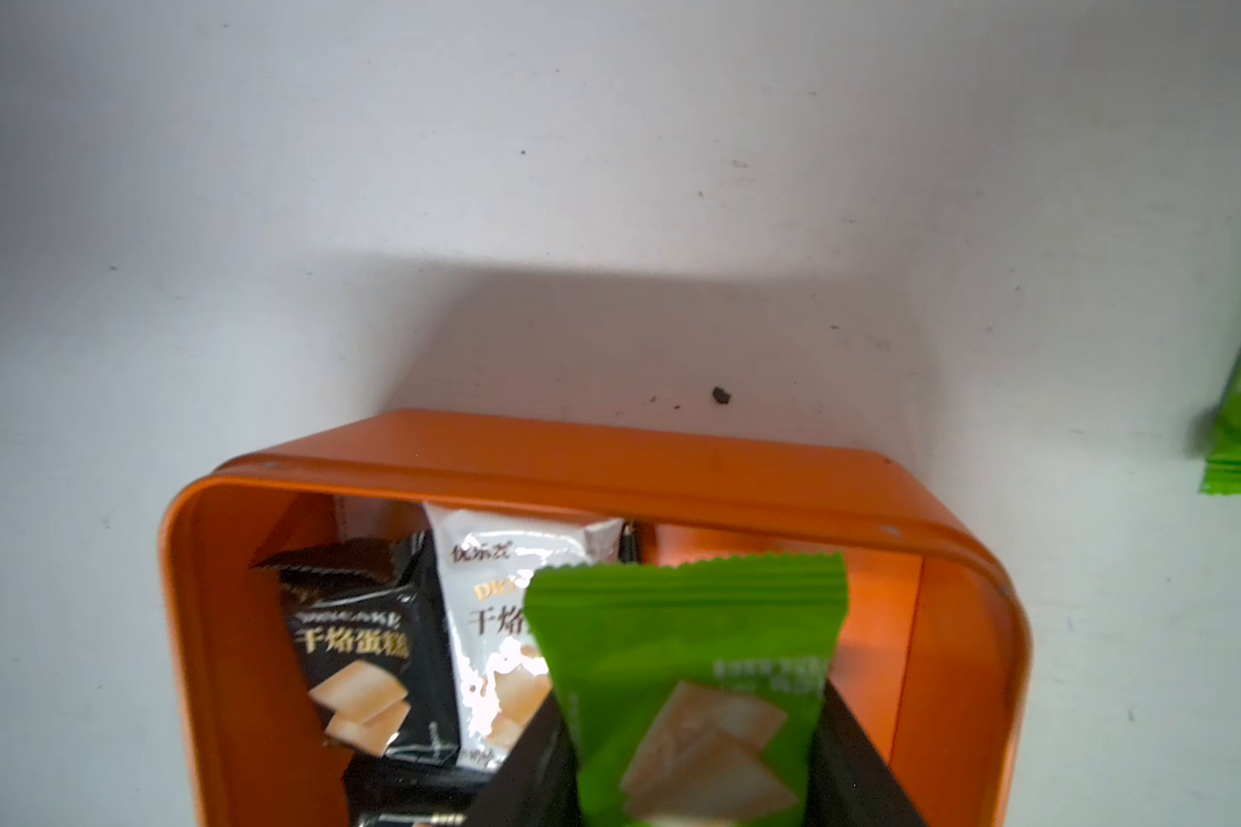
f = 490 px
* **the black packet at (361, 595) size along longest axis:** 2.4 in
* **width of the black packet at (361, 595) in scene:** 1.7 in
